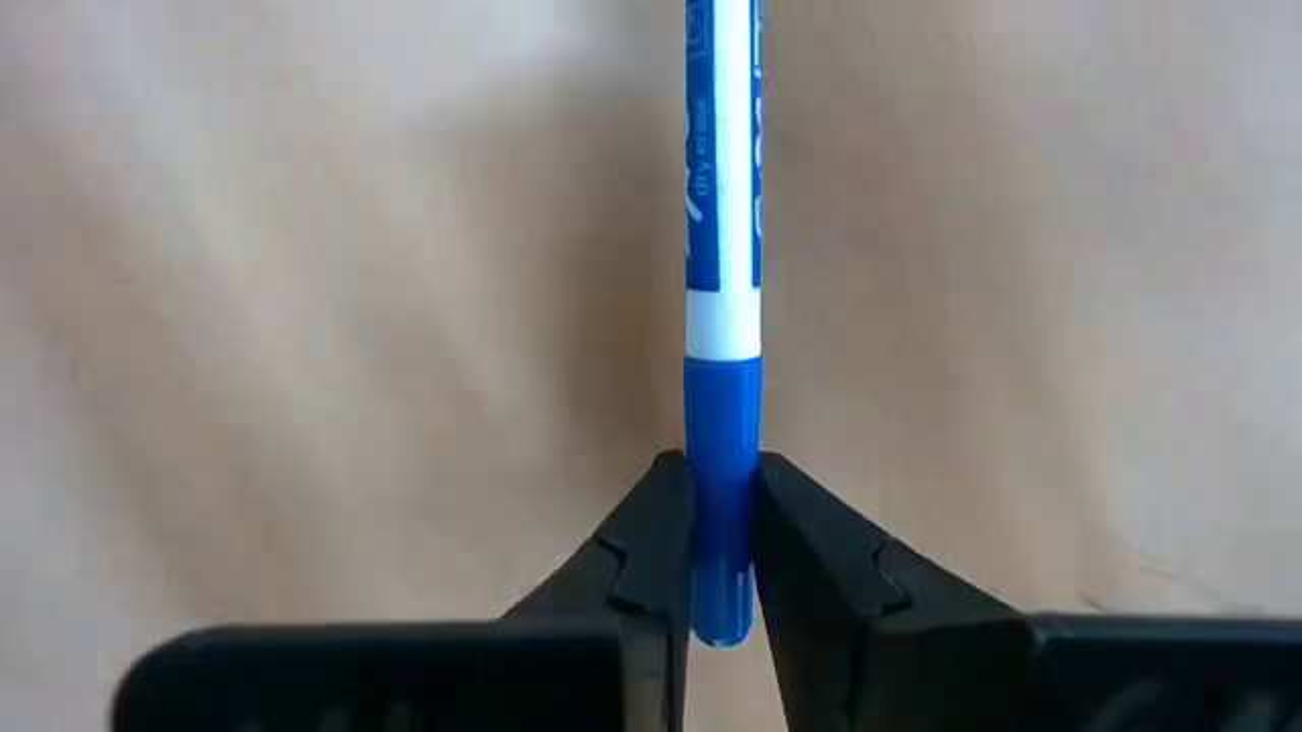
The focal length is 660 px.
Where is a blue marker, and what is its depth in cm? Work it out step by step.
Location: (713, 64)
Edges: (686, 323), (759, 323)
Span in the image = 759 − 686 = 73 px
Physical span ≈ 1.0 cm
Depth = focal length × physical span ÷ span in the image = 660 × 1.0 ÷ 73 = 9.0 cm
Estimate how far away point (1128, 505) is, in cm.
11.4
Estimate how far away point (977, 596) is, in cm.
6.1
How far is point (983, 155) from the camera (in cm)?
10.3
